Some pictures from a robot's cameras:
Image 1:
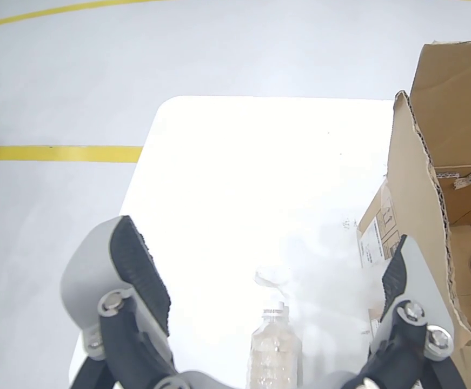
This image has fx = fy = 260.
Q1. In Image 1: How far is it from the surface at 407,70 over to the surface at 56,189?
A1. Looks like 6.4 ft.

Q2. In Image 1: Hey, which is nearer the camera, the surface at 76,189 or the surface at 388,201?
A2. The surface at 388,201 is nearer the lens.

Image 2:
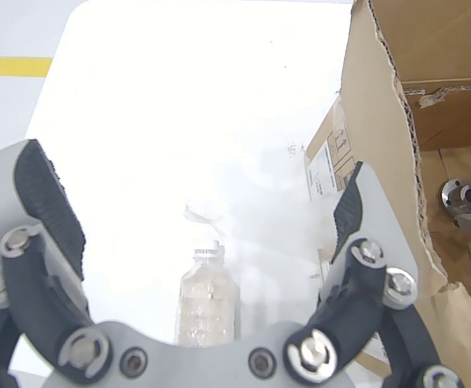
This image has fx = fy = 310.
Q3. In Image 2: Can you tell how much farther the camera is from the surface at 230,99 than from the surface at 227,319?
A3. I'd say 0.3 ft.

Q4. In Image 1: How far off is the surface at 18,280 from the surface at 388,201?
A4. About 4.8 ft apart.

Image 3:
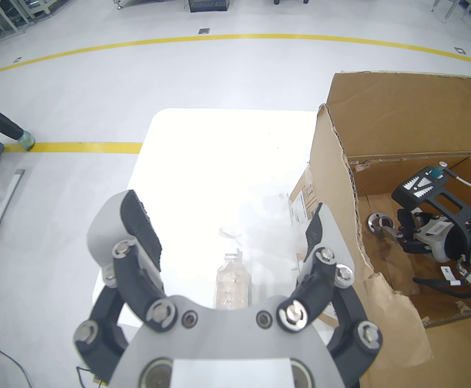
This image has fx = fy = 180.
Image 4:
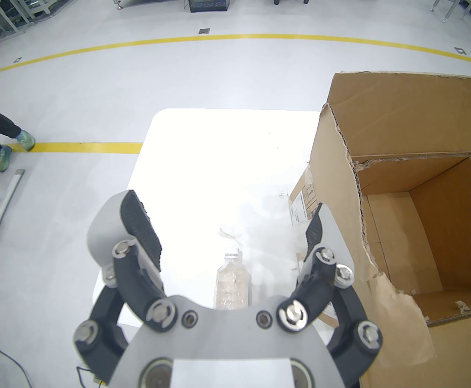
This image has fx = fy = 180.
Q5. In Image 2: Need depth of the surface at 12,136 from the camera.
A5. Roughly 3.4 ft from the viewpoint.

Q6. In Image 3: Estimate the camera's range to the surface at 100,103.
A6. Close to 4.9 ft.

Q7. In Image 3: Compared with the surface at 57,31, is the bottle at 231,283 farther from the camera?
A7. no

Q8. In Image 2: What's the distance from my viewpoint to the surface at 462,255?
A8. The depth is 1.3 ft.

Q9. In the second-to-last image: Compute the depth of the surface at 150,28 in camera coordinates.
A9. Close to 6.4 ft.

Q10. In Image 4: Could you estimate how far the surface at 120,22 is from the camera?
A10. Maybe 6.8 ft.

